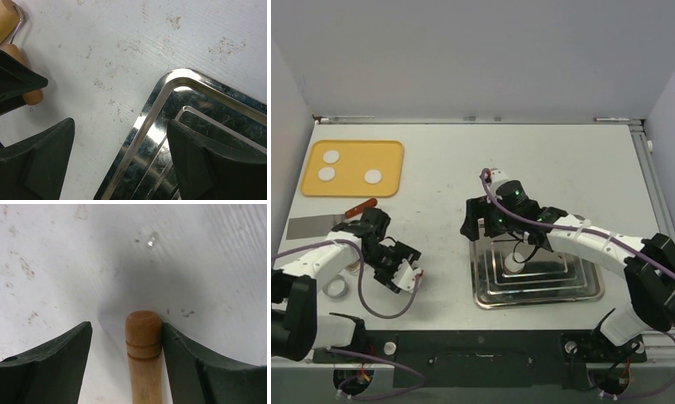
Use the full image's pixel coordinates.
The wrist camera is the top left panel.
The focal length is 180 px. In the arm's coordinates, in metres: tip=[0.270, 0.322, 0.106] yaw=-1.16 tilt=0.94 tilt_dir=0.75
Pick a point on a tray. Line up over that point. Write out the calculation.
Tray: pixel (182, 71)
Spot straight below the gripper: (150, 113)
Error right in the image ≈ 0.039 m
Error up in the image ≈ 0.053 m
Image right, in the arm's axes = (cos(yaw), sin(yaw)) = (cos(-1.16), sin(-1.16)) = (0.399, -0.917)
Image up, in the arm's axes = (-sin(yaw), cos(yaw)) = (0.917, 0.399)
Move = error right * image right + error up * image up = 0.039 * (0.399, -0.917) + 0.053 * (0.917, 0.399) = (0.064, -0.015) m
Target = tip + move = (0.270, 0.322) + (0.064, -0.015) = (0.334, 0.307) m
Distance to move = sqrt(0.064^2 + (-0.015)^2) = 0.066 m
Lined up before the move (within 0.02 m)? 0.066 >= 0.02, so no
